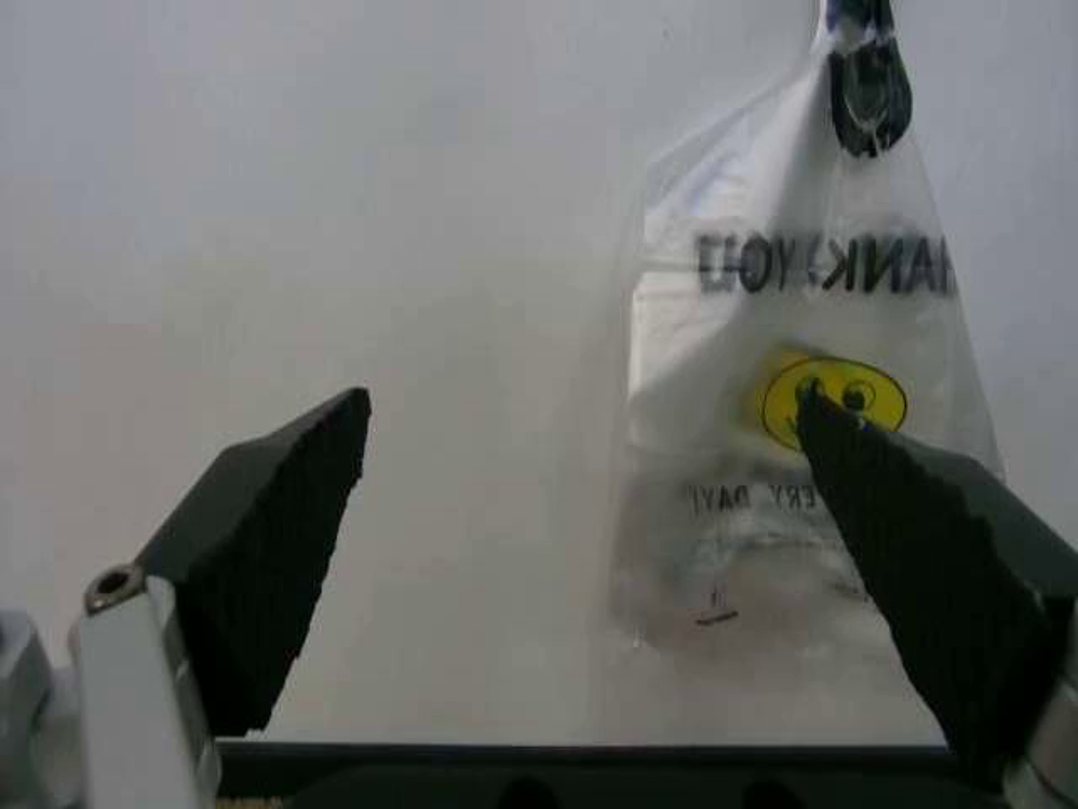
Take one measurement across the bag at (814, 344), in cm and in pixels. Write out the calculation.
Actual size ≈ 26.9 cm
Edge pixels: (631, 334), (971, 353)
Size in the image = sqrt((971 - 631)^2 + (353 - 334)^2) = 341 px
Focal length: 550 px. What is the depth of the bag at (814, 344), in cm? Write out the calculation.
Distance = focal length * actual size / size in the image = 550 * 26.9 / 341 = 43.4 cm
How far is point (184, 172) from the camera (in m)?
0.38
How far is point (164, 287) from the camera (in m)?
0.40
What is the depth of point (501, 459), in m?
0.46
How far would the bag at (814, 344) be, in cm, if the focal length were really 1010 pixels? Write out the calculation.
Distance = focal length * actual size / size in the image = 1010 * 26.9 / 341 = 79.7 cm
